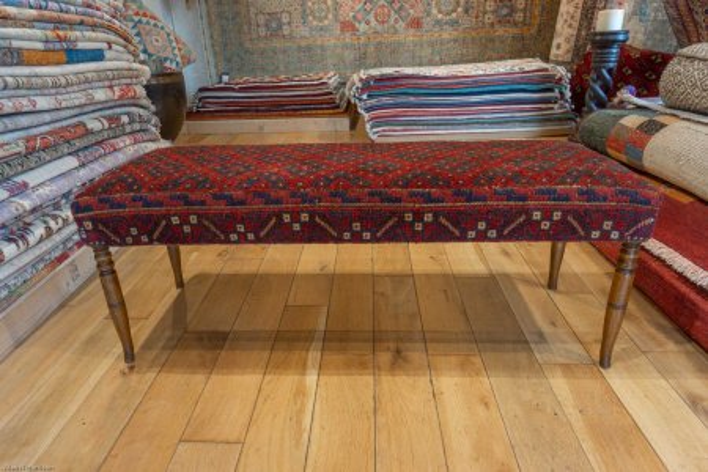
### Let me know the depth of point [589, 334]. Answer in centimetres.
135.3

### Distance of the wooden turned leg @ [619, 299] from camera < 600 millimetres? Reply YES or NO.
NO

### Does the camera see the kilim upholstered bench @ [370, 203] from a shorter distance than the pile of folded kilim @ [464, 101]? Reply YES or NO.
YES

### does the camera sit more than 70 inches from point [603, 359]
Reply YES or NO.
NO

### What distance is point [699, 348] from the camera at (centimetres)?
128.8

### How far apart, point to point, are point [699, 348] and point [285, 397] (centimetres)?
90.2

